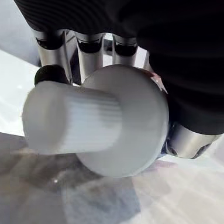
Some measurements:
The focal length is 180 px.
Give an estimate of the overall length of the white ribbed cap at pixel (x=73, y=127). In centimetres, please. A rough figure will do.
Answer:
It measures roughly 5 centimetres.
Give me the range from the camera to the white ribbed cap at pixel (x=73, y=127). In centimetres, please. A rough figure will do.
Answer:
I'd say 6 centimetres.
With the gripper opened to 1 centimetre, will the white ribbed cap at pixel (x=73, y=127) fit between the fingers? Return a boolean.
Answer:
False
